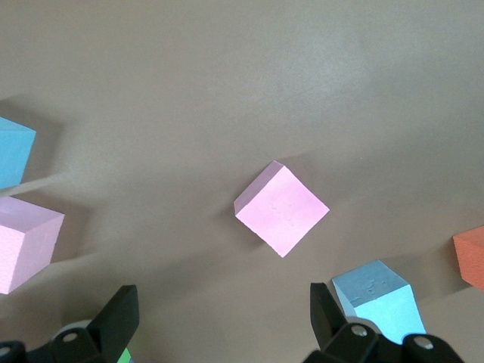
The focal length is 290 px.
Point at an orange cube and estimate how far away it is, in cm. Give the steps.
Location: (472, 258)
Edges: (468, 231), (468, 282)
Size in the image = 282 - 231 = 51 px
True size ≈ 6.2 cm
Depth = focal length · true size / size in the image = 290 · 6.2 / 51 = 35.3 cm
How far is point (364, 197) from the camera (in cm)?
32.9
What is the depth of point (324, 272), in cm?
34.0
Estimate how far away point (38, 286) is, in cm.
31.8
